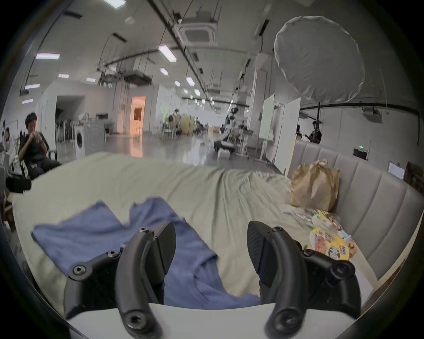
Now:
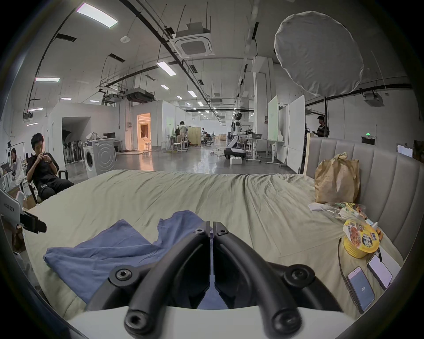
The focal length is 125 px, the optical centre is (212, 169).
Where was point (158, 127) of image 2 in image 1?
[151, 111]
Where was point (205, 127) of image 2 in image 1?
[199, 116]
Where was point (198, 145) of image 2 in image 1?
[189, 134]
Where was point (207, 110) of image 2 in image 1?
[203, 100]
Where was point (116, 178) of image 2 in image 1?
[102, 161]
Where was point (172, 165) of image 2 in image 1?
[162, 152]
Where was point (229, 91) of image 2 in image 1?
[228, 83]
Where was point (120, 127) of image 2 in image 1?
[113, 109]
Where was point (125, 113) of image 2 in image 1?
[120, 94]
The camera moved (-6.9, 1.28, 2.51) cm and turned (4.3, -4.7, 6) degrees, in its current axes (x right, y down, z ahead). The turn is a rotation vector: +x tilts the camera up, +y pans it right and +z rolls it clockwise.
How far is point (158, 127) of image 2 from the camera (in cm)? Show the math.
In image 1: (151, 111)
Lens distortion: too large to triangulate
Depth by eye ≈ 647.3 cm
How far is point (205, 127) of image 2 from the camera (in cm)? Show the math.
In image 1: (199, 116)
Lens distortion: small
With the camera's turn undone = (199, 116) rotated by (-4.3, 4.7, -6) degrees = (205, 128)
Parallax in y = 128 - 127 = 1 px, too small to triangulate
Depth by eye ≈ 700.9 cm
